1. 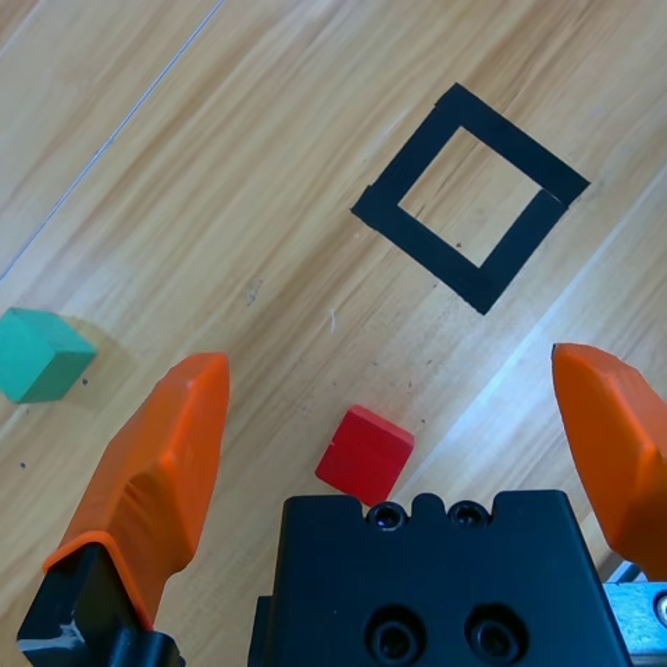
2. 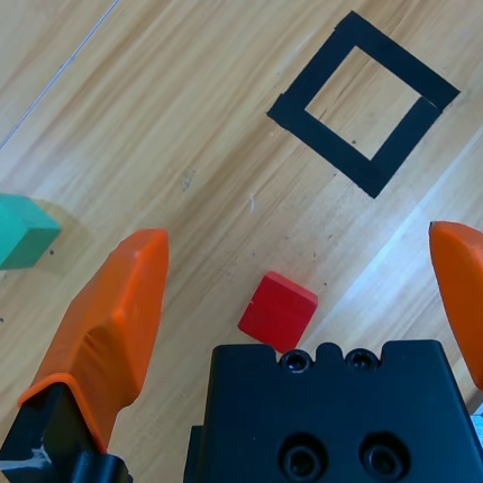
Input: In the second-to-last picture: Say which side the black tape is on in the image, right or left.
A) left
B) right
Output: B) right
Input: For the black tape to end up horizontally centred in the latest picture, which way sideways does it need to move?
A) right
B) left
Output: B) left
